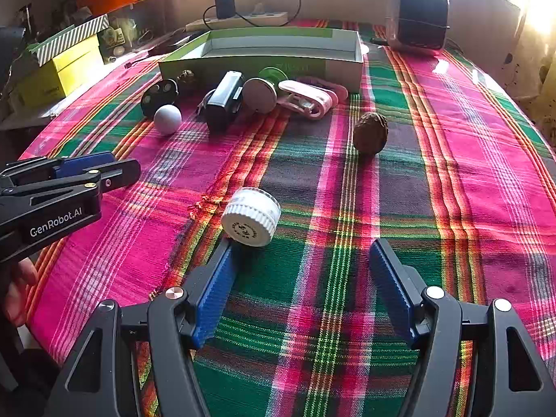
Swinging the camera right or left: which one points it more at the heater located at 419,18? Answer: right
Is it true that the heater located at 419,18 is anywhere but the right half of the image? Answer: no
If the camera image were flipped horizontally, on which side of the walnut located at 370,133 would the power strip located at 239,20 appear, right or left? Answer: right
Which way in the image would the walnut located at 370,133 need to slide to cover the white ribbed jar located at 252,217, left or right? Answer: left
